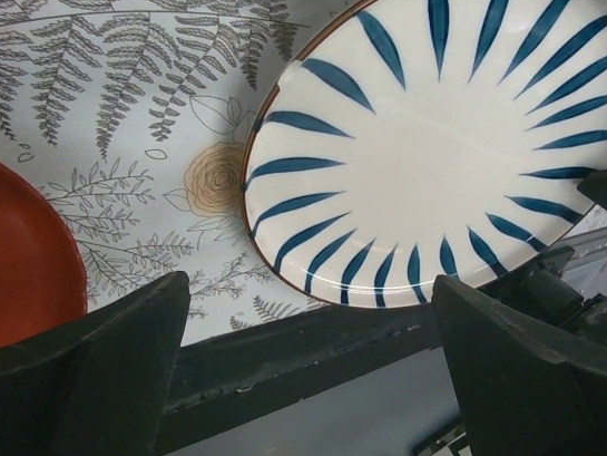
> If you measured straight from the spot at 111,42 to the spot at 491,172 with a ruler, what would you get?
190 mm
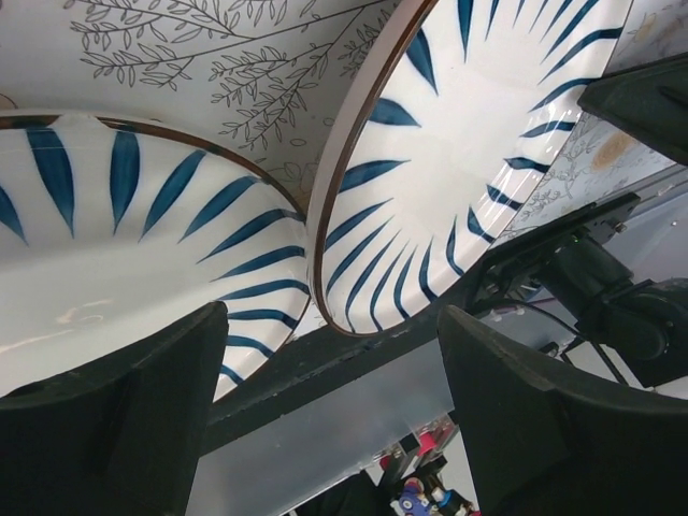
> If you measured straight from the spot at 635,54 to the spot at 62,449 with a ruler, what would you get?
322 mm
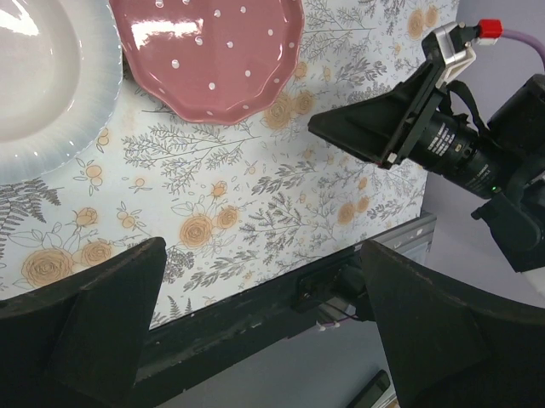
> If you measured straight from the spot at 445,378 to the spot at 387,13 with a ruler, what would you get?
499 mm
